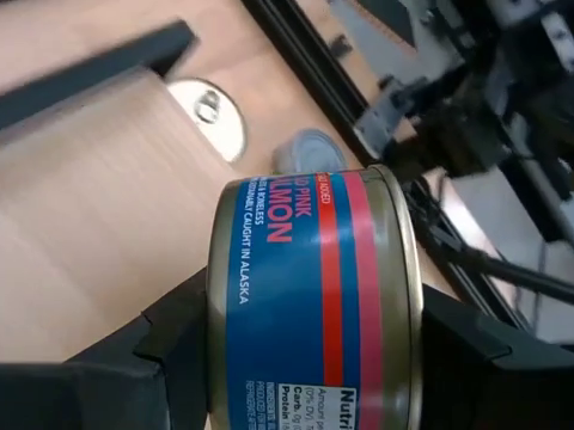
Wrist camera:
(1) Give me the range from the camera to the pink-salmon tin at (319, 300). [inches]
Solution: about 3.0 in
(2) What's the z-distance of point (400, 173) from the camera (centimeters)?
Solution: about 52.5 cm
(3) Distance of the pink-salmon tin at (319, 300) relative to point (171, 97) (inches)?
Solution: about 5.7 in
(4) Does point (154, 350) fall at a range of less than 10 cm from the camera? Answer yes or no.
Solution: yes
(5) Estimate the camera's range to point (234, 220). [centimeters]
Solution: about 8.6 cm
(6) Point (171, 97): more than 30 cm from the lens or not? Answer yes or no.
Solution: no
